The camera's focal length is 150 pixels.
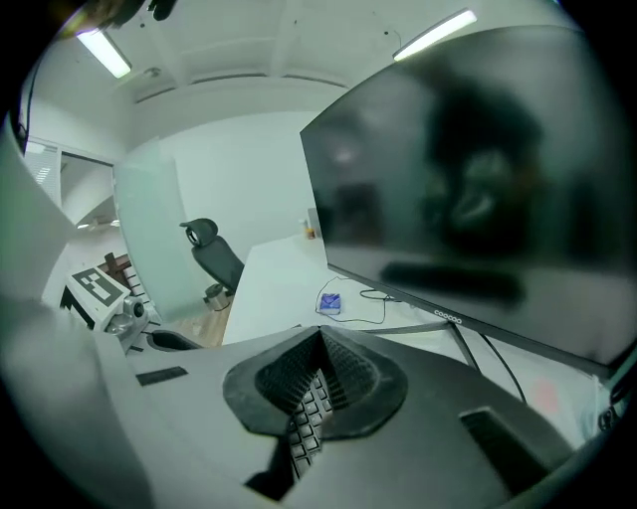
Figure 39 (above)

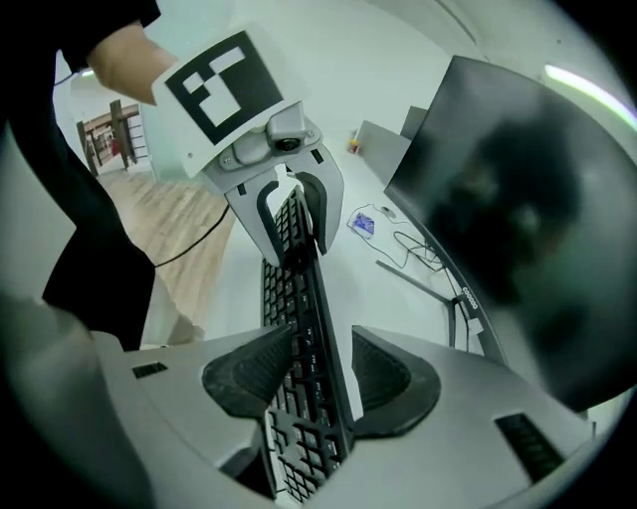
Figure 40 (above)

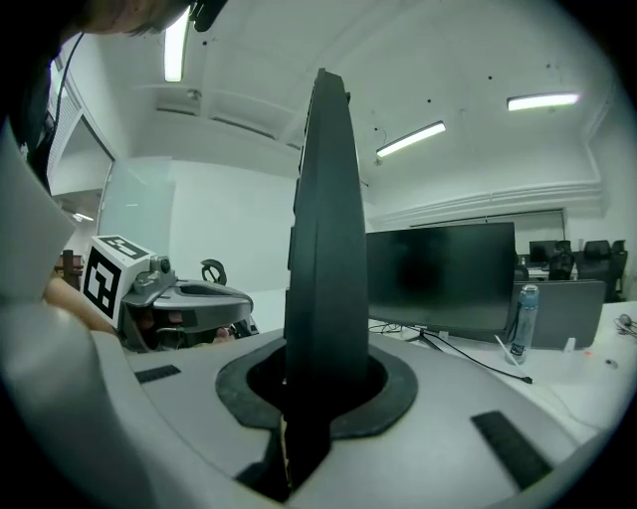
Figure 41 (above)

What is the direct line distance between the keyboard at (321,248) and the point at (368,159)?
4.17 metres
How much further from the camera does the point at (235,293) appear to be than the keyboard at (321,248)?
0.09 metres
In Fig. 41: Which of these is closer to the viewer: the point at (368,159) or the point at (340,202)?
The point at (340,202)
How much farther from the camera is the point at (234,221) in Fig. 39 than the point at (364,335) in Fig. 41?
1.72 metres
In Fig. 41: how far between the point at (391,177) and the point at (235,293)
4.33 metres
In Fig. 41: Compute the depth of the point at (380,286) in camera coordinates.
0.57 metres
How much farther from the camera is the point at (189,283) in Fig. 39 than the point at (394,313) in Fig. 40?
1.43 metres
